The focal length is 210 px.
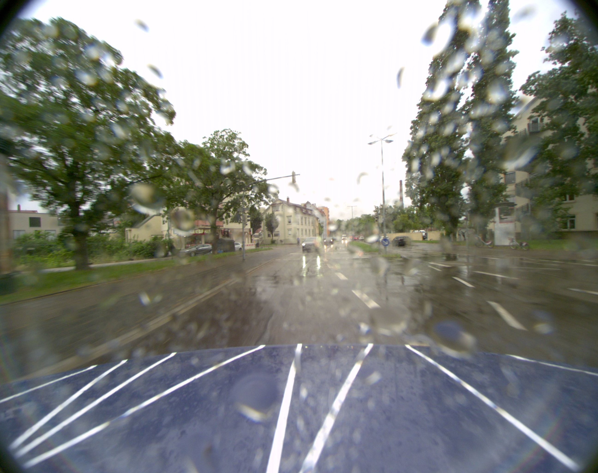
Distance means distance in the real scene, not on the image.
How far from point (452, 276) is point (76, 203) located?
3598 centimetres

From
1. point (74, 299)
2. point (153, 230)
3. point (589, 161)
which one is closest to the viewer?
point (74, 299)

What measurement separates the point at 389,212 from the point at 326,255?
62038 millimetres

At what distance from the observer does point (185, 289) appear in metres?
6.87

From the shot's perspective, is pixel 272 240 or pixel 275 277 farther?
pixel 272 240

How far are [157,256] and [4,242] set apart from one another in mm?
20481

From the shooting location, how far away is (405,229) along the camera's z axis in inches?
2044

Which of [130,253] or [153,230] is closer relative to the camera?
[130,253]

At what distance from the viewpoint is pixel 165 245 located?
25127 mm

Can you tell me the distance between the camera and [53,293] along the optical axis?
21.1 feet

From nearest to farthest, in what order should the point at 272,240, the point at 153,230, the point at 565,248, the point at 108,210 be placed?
the point at 108,210
the point at 565,248
the point at 153,230
the point at 272,240

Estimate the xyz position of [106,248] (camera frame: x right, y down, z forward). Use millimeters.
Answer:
(-24560, 1229, 26575)

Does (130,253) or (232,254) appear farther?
(130,253)

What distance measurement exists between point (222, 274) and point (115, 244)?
2521 cm

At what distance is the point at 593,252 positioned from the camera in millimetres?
13667

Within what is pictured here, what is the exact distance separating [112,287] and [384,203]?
75650 millimetres

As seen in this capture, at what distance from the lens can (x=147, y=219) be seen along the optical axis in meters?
35.0

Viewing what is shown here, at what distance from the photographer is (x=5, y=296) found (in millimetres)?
5856

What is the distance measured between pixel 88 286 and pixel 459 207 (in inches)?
1279

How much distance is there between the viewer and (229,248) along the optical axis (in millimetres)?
21771

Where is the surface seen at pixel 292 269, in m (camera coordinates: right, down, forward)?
(-0.39, 1.58, 10.85)

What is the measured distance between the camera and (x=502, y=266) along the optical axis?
19.2 meters

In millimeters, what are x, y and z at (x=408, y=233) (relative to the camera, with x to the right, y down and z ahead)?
(25129, -1257, 48753)
